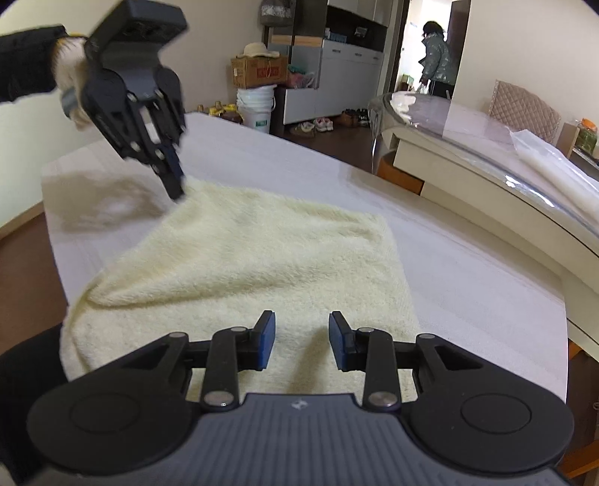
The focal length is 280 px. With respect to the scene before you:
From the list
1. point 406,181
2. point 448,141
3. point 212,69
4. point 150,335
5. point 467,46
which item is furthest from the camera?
point 212,69

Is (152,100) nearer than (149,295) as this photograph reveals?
No

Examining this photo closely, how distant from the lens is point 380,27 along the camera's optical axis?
2151 millimetres

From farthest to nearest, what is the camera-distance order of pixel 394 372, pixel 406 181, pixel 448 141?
1. pixel 406 181
2. pixel 448 141
3. pixel 394 372

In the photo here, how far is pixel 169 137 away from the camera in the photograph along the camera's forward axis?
23.4cm

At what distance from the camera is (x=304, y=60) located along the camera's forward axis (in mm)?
1920

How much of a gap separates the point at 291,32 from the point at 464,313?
8.143 ft

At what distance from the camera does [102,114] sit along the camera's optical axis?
16.4cm

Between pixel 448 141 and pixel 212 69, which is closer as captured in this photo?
pixel 448 141

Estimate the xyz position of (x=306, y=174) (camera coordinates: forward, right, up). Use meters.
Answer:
(0.374, 0.005, 0.109)

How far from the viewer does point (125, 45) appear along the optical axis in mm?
159

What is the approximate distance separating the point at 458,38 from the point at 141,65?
306.8cm

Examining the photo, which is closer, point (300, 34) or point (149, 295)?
point (149, 295)

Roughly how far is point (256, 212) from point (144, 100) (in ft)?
0.517

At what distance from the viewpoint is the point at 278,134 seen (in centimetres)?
206.5

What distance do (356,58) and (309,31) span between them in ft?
1.971

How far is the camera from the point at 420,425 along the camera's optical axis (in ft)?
0.150

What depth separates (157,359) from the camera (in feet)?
0.242

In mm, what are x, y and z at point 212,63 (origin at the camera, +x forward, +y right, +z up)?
(1517, -615, 1305)

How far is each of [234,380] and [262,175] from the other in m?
0.330

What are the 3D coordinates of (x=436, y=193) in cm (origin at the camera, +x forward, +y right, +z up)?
(33.7, 17.9, 8.1)

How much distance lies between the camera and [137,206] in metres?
0.285

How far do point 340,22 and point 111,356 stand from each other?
9.404ft
